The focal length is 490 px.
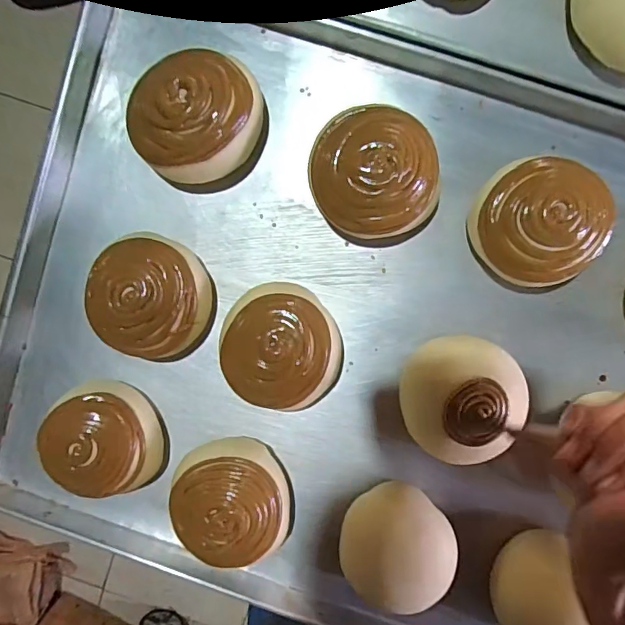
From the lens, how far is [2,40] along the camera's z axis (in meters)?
1.306

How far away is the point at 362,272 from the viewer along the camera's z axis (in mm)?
397

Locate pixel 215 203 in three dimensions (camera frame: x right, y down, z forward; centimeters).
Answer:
(-8.0, -9.0, 40.0)

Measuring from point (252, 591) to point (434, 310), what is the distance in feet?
0.936

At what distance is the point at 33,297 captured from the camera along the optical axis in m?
0.409

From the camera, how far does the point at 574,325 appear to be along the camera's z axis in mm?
396

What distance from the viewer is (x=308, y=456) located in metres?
0.418

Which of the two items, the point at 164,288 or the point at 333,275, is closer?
the point at 164,288

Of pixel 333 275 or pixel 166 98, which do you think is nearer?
pixel 166 98

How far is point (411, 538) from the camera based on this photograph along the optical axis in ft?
1.207

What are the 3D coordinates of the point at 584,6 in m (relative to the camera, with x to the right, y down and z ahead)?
(0.193, -0.217, 0.346)

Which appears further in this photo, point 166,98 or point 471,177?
point 471,177

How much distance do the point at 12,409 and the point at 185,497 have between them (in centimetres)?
18.2

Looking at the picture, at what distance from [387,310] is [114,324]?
21.2 cm

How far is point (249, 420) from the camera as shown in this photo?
0.410 meters

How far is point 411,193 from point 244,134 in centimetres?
13.0

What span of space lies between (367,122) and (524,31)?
0.493 ft

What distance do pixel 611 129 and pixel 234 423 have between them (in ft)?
1.226

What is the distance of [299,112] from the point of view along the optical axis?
0.388 meters

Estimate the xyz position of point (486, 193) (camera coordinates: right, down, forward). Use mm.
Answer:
(126, -86, 353)

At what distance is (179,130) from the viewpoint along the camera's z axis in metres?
0.343
